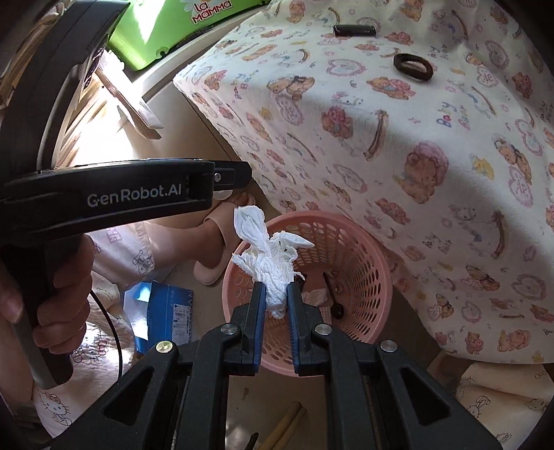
What distance is the spot at <187, 123> from the camera at (cm)?
36 cm
From this vantage point, how far off is the spot at <221, 282> (cm)?
56 cm
distance from camera to the spot at <223, 268> (cm)?
56 cm
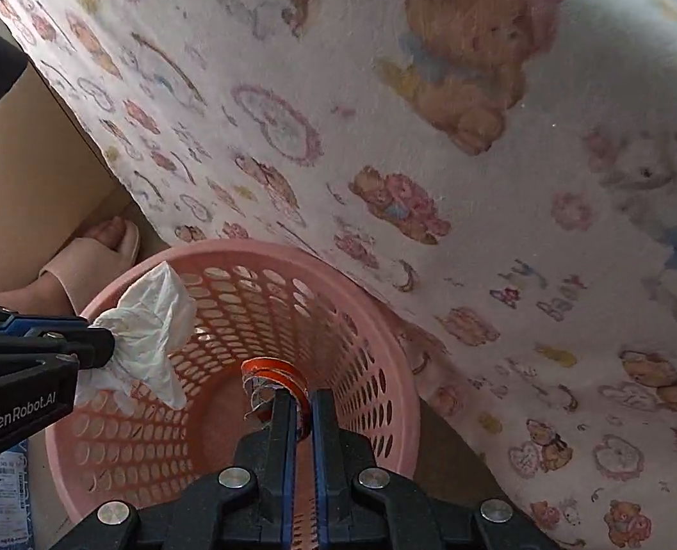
What distance is the spot at <360, 158> from the camera at (cm)?
10 cm
From this vantage point, how far off is the spot at <58, 61> (cm)?
17 cm
distance from camera to the spot at <268, 4> (cm)?
7 cm
